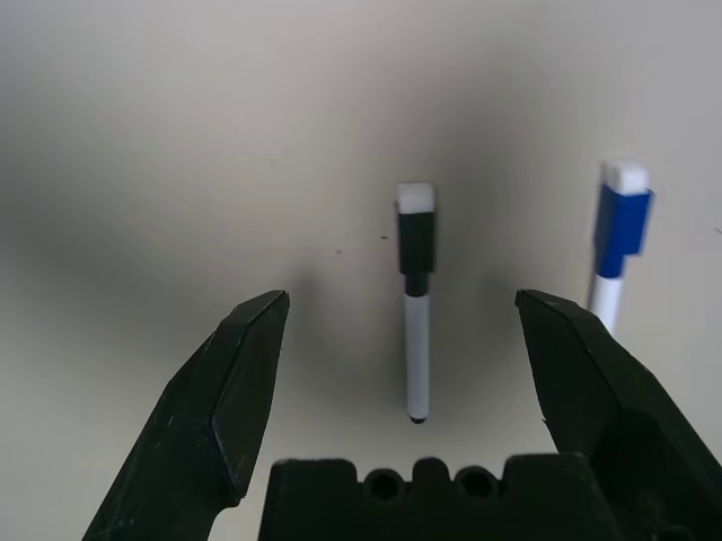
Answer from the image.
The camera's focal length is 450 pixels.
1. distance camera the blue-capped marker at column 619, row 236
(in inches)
Maybe 5.7 in.
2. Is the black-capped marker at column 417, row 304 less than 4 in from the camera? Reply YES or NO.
NO
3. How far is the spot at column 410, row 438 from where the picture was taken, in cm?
It's roughly 20.1 cm from the lens.
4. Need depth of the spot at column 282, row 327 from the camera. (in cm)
Close to 12.0 cm.
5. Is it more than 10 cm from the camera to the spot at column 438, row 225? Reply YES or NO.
YES
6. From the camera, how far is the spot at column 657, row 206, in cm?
I'd estimate 14.3 cm.
